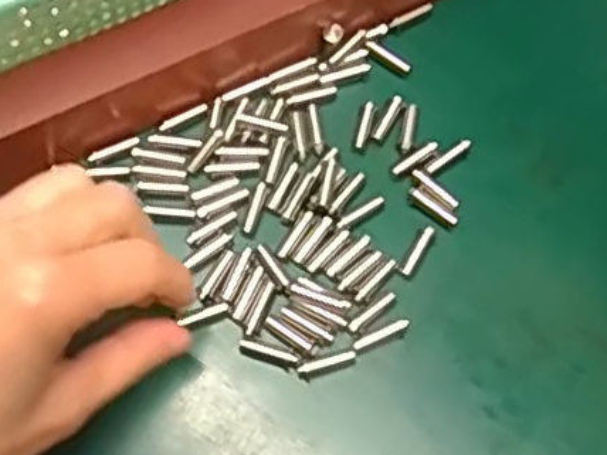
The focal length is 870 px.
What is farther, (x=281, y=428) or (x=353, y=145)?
(x=353, y=145)

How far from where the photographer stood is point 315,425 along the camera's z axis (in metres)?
0.305

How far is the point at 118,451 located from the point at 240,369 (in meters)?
0.050

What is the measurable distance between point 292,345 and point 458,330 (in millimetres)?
60

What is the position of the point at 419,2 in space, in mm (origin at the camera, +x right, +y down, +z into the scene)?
(49, -96, 364)

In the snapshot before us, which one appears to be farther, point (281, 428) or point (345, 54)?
point (345, 54)

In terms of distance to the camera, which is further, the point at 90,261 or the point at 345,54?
the point at 345,54

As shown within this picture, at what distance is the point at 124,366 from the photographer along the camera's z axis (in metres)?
0.270

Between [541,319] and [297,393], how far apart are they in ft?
0.303

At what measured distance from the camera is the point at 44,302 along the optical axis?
23.1 cm

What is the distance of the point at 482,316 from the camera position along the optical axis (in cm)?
32.0

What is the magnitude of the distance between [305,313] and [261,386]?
3.0 centimetres

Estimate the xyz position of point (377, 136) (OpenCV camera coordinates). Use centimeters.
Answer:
(2.9, -3.6, 34.2)

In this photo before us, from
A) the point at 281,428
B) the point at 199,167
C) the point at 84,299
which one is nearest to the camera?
the point at 84,299

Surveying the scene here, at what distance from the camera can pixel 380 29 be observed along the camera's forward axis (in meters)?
0.357

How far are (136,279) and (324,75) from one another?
0.136 metres

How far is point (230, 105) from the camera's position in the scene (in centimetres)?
34.4

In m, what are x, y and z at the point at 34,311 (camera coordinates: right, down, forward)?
(-0.072, 0.022, 0.230)

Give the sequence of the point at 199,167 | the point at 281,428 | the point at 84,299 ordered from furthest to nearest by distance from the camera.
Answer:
the point at 199,167, the point at 281,428, the point at 84,299

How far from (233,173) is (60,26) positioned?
0.085 metres

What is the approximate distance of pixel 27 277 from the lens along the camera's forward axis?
23.2cm

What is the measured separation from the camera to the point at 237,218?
328 mm

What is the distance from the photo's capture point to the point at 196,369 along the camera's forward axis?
30.8cm
